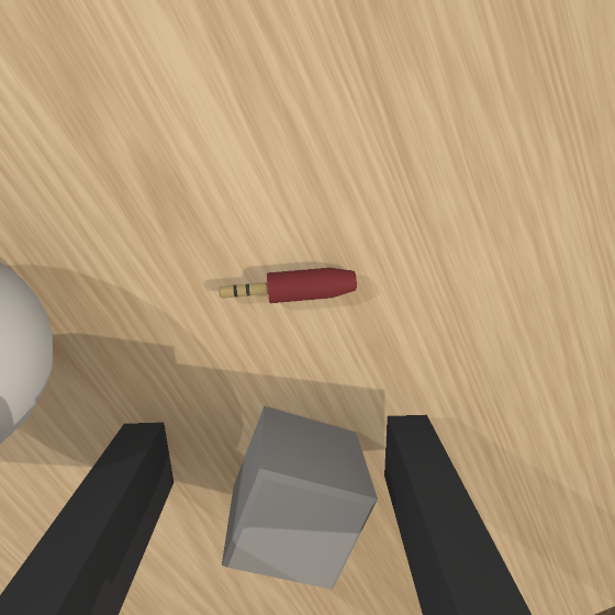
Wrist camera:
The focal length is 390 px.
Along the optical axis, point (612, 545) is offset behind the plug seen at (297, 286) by 49 millimeters.
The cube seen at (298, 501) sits 100 millimeters from the camera.
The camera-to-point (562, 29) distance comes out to 103 millimeters.
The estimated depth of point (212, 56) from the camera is 99 millimeters.
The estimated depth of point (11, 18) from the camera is 93 millimeters.
